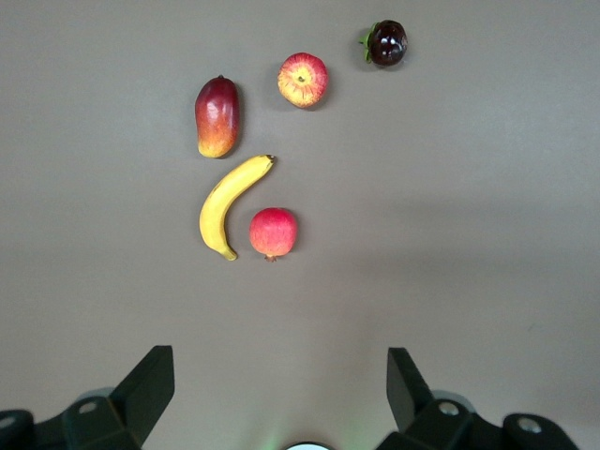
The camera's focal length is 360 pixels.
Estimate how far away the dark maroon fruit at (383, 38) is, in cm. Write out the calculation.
True span ≈ 6.0 cm
Endpoints: (379, 23), (390, 65)
Span in pixels = √((390 - 379)² + (65 - 23)²) = 43 px
Depth = focal length · true span / span in pixels = 360 · 6.0 / 43 = 50.2 cm
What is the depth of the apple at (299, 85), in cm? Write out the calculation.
True span ≈ 7.2 cm
Endpoints: (291, 102), (314, 56)
Span in pixels = √((314 - 291)² + (102 - 56)²) = 51 px
Depth = focal length · true span / span in pixels = 360 · 7.2 / 51 = 50.8 cm
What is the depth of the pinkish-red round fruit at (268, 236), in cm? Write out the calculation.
True span ≈ 8.0 cm
Endpoints: (256, 249), (291, 213)
Span in pixels = √((291 - 256)² + (249 - 213)²) = 50 px
Depth = focal length · true span / span in pixels = 360 · 8.0 / 50 = 57.6 cm
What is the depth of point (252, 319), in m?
0.664
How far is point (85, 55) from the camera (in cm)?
58.9
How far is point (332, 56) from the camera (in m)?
0.569
